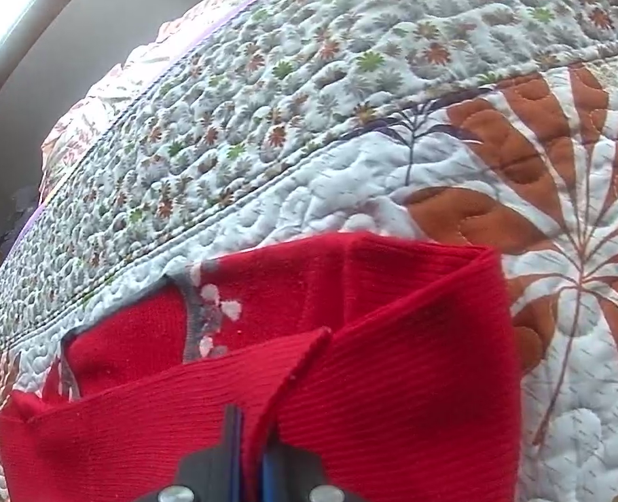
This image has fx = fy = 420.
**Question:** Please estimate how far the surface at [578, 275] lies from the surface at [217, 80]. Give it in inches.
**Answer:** approx. 10.1 inches

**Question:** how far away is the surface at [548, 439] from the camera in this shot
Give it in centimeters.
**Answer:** approx. 12.6 centimeters

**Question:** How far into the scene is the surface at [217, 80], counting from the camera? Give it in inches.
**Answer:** approx. 11.1 inches

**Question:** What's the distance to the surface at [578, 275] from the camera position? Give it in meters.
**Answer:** approx. 0.140 meters

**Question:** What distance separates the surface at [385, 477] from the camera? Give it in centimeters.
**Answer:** approx. 13.5 centimeters

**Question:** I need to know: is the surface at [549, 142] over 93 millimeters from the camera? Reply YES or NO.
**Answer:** YES

